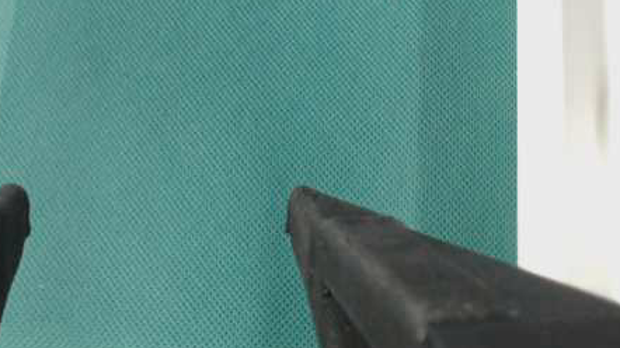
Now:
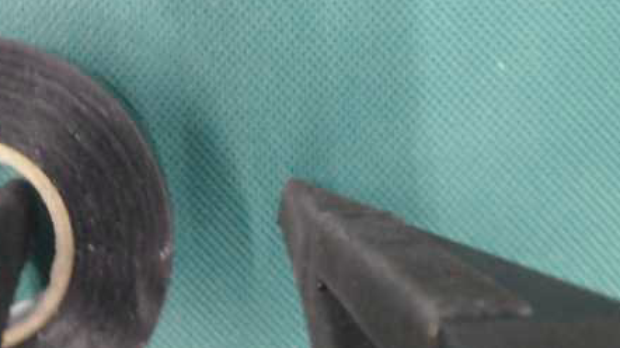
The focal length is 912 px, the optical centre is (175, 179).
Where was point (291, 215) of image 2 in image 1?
moved
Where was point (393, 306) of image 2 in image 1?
on the gripper
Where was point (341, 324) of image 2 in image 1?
on the gripper
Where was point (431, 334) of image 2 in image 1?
on the gripper
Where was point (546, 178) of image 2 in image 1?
out of view
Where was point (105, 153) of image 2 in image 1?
out of view
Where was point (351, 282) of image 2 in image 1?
on the gripper
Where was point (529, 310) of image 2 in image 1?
on the gripper
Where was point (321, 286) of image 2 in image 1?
on the gripper
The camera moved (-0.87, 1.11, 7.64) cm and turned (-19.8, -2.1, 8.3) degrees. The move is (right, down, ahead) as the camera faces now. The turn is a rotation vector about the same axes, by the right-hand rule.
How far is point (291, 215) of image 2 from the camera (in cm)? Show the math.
Same point in image 1: it moved, so can't triangulate
Estimated depth ≈ 15.4 cm
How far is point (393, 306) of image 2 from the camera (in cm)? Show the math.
Same point in image 1: it moves with the camera, so can't triangulate
Estimated depth ≈ 10.5 cm
